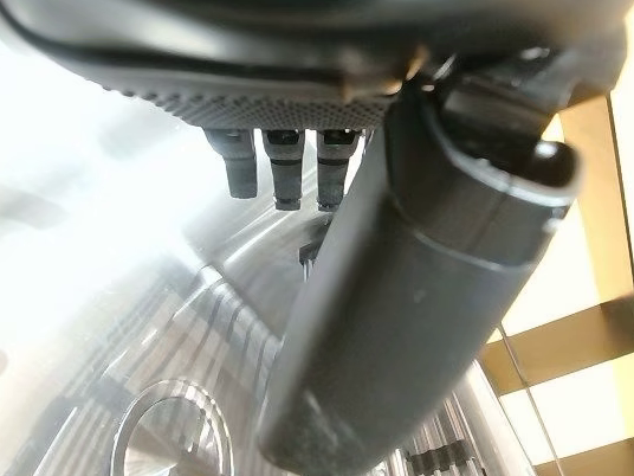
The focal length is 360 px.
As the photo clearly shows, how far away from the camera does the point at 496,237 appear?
0.165ft

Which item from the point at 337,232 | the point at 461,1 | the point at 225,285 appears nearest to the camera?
the point at 461,1

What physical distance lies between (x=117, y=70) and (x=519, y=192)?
0.06 metres

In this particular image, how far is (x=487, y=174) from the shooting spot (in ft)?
0.16

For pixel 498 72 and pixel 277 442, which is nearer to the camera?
pixel 498 72

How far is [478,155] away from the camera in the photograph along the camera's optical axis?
52 millimetres

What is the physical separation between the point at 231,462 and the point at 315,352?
1.143 feet

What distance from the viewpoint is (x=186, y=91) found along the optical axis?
61 mm

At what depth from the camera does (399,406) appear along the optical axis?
0.07m

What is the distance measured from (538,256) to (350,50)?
4.0 centimetres

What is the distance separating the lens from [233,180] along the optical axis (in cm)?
16.7

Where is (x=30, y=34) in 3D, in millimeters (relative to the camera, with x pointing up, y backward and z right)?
(28, -50, -40)

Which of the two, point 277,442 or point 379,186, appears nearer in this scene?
point 379,186

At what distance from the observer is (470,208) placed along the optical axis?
0.05 metres

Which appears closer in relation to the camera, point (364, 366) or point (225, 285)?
point (364, 366)

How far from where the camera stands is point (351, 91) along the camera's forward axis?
0.06 metres

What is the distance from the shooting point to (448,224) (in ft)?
0.17

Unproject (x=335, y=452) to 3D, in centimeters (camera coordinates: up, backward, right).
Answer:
(-4.4, -7.2, 0.4)

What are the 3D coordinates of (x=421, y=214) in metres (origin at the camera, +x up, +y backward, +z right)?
(0.003, -0.051, 0.015)

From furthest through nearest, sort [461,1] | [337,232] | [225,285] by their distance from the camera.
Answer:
[225,285] > [337,232] > [461,1]

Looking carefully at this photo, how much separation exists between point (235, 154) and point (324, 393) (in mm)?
103

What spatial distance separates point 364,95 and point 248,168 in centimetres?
10.6
